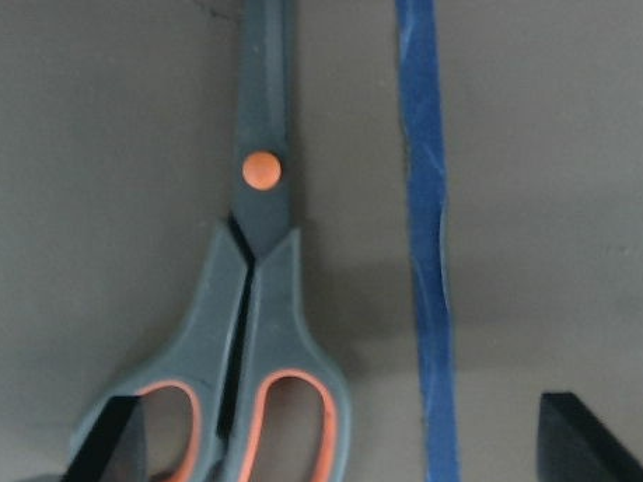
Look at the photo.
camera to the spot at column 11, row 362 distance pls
190 mm
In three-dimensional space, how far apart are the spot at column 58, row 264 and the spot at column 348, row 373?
91 mm
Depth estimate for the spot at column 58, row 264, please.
185 mm
